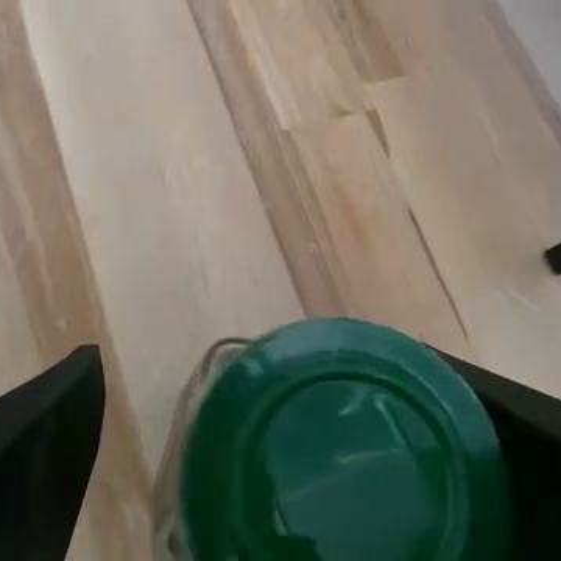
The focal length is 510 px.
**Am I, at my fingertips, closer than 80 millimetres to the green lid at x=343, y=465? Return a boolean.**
True

